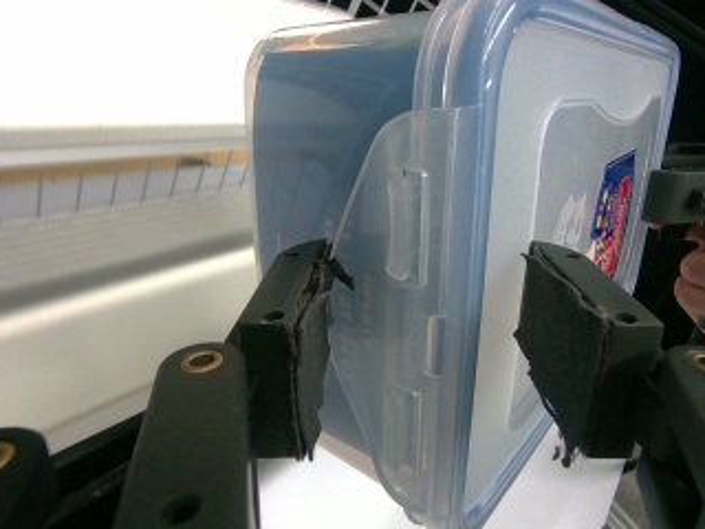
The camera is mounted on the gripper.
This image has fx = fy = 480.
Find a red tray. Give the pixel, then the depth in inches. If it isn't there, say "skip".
skip

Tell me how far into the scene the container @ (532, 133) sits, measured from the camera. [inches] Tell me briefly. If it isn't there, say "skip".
The depth is 4.5 in.

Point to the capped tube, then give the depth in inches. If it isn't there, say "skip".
skip

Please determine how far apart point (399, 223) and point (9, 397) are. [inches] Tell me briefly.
It's about 10.6 in.

